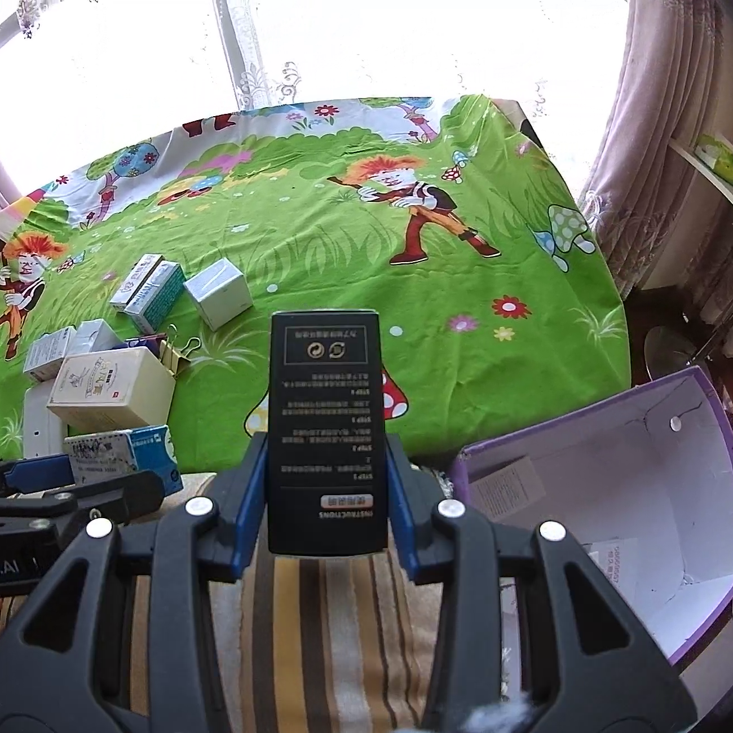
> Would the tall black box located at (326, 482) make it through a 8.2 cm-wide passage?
Yes.
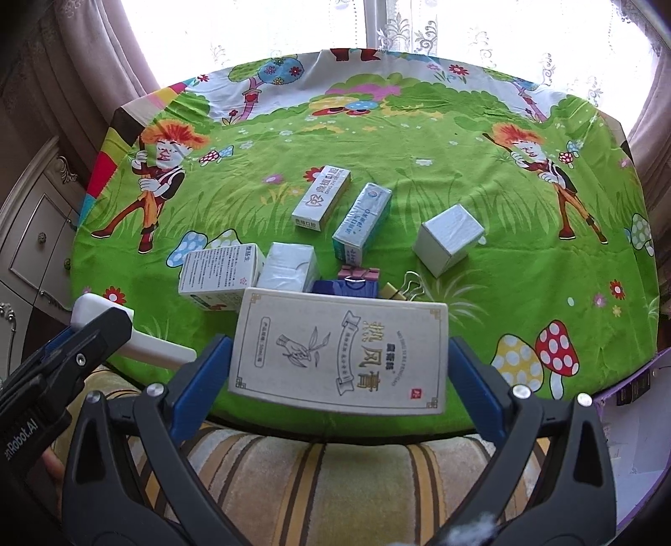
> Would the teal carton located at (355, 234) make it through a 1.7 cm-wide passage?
No.
